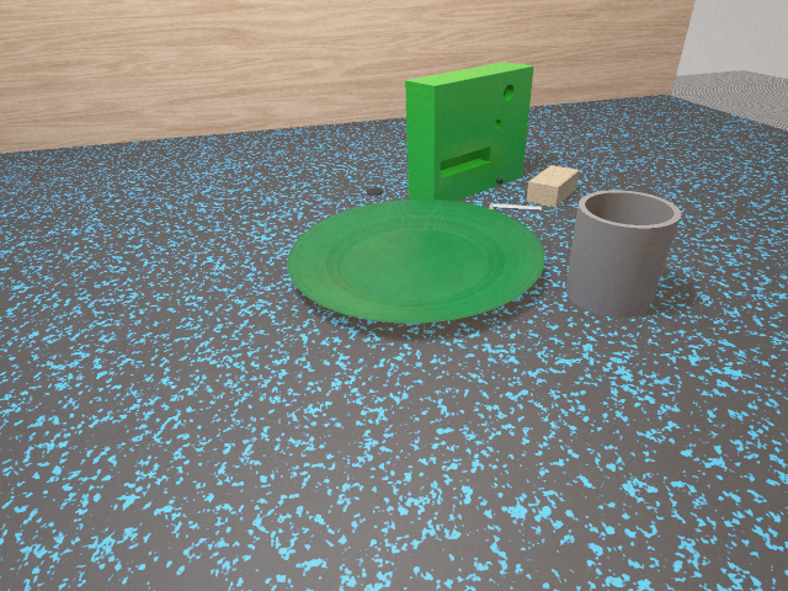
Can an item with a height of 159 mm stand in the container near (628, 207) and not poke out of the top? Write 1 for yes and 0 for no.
0
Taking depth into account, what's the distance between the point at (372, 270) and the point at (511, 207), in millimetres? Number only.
213
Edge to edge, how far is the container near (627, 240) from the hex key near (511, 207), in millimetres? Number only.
145
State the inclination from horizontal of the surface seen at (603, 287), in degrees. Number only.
88
